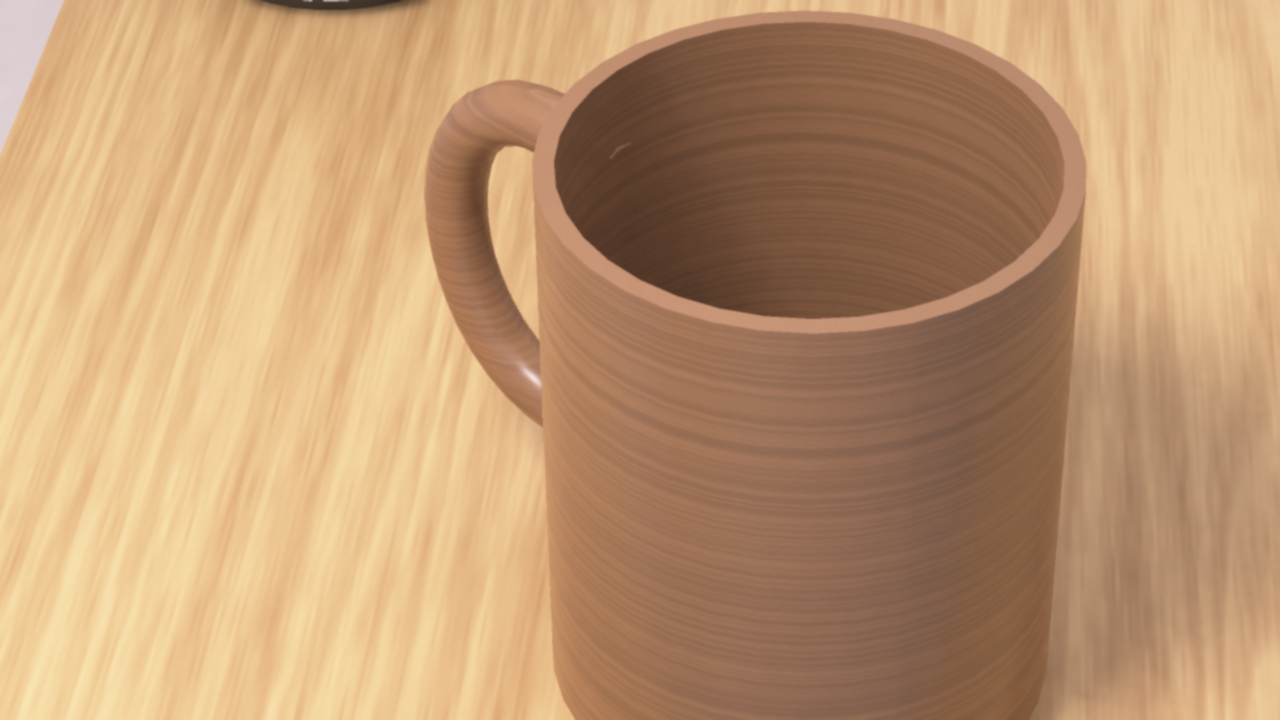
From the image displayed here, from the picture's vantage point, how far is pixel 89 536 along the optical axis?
55.2 centimetres

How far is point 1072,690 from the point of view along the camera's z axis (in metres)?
0.52

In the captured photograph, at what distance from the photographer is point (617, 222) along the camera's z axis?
0.51 meters

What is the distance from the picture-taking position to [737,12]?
669 millimetres

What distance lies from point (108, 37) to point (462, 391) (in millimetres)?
131

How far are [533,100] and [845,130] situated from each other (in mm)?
47

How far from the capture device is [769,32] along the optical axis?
50.2 cm

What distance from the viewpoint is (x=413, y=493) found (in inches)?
22.01

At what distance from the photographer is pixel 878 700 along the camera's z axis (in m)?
0.49

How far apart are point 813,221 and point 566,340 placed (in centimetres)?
6.7

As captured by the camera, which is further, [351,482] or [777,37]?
[351,482]

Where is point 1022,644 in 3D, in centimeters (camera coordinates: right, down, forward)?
(5.6, 4.1, 50.1)

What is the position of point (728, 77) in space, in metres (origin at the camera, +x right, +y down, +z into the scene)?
(0.013, -0.041, 0.505)

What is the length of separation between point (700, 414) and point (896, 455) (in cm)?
2.7

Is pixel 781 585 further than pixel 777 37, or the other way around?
pixel 777 37

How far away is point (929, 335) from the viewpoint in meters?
0.45

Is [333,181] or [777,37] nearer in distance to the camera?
[777,37]

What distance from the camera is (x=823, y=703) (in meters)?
0.49

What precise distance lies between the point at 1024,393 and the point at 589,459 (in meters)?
0.06

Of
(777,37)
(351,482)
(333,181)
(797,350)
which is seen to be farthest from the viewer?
(333,181)

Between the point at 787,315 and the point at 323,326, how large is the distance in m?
0.10

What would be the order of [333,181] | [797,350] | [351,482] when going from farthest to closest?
[333,181], [351,482], [797,350]

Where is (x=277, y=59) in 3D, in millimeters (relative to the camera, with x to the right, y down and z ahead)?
(-69, -57, 658)
